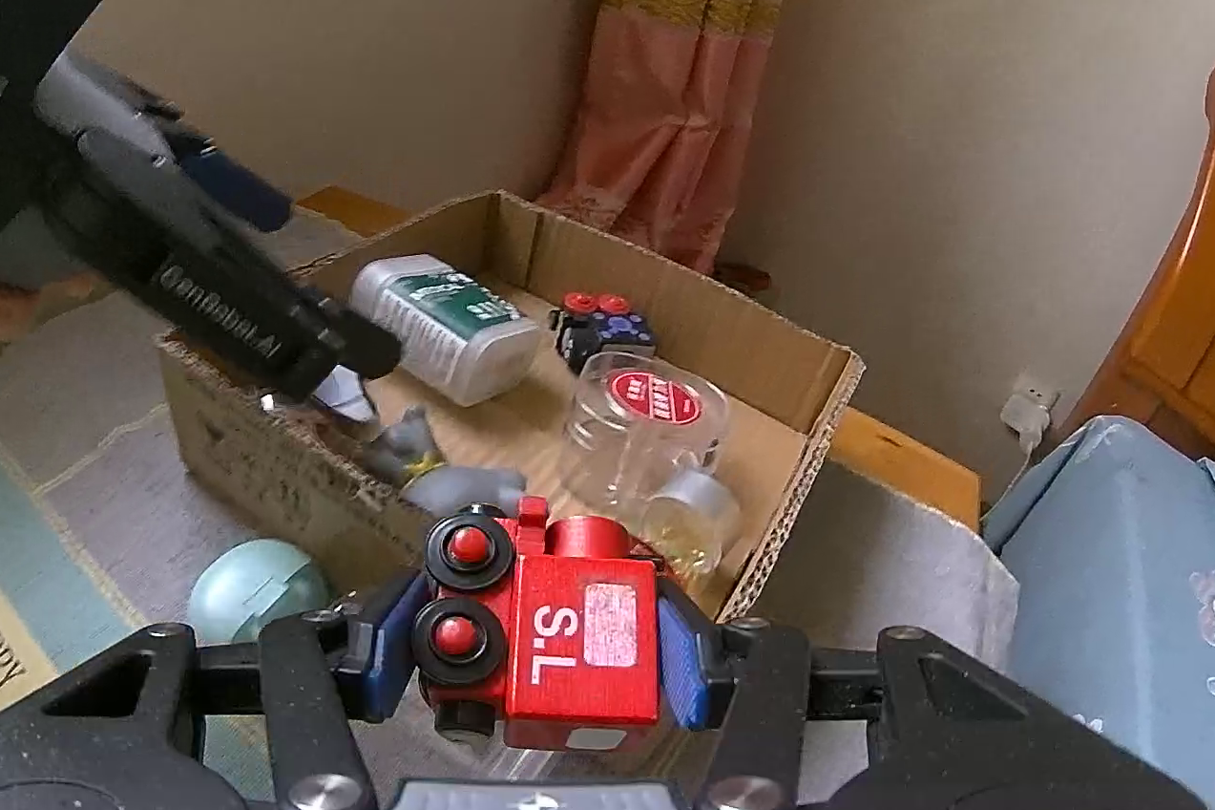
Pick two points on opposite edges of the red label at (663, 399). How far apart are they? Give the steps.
Physical span ~ 4.5 cm
Opposite edges: (609, 381), (701, 413)
Span in the image = sqrt((701 - 609)**2 + (413 - 381)**2) = 97 px
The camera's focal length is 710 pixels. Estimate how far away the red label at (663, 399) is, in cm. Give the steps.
Distance from the camera = focal length * physical span / span in the image = 710 * 4.5 / 97 = 32.9 cm
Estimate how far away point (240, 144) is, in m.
0.521
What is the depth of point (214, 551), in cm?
28.7
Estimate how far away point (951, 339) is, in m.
1.088
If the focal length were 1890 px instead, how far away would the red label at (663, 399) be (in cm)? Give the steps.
Distance from the camera = focal length * physical span / span in the image = 1890 * 4.5 / 97 = 87.7 cm
